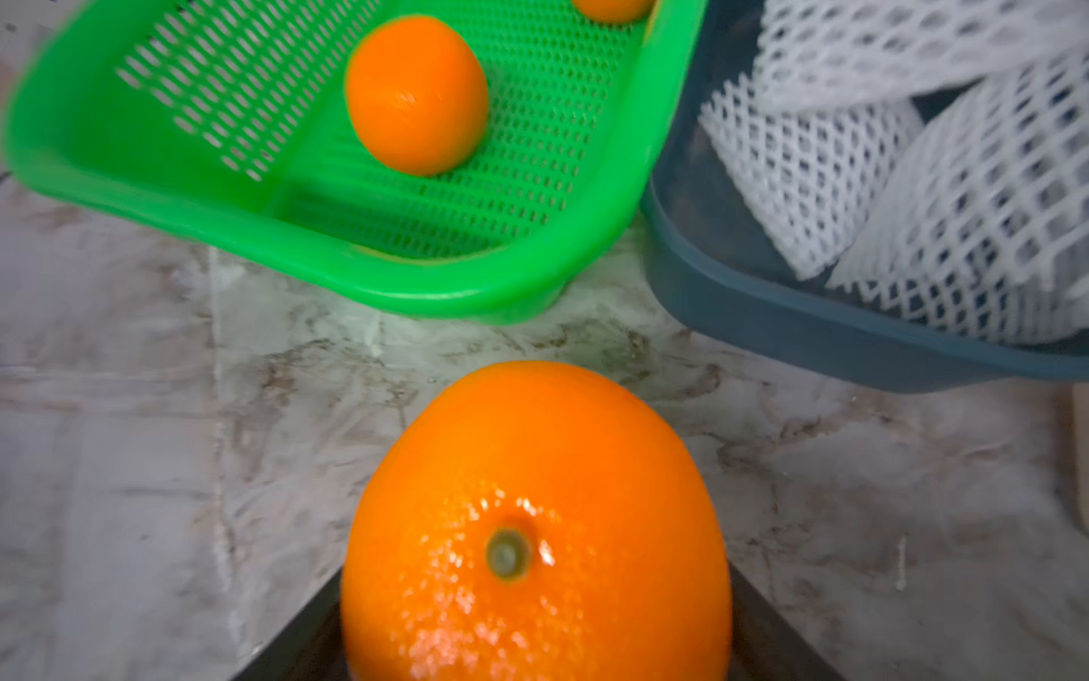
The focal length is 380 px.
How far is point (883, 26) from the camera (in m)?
0.133
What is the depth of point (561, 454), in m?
0.063
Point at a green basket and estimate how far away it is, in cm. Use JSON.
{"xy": [179, 119], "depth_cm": 19.8}
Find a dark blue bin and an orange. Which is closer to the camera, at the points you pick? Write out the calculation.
Dark blue bin: at (720, 277), depth ~ 12.1 cm
Orange: at (539, 549), depth ~ 5.7 cm
Compare the depths: 5.7 < 12.1
Answer: orange
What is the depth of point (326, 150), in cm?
25.3
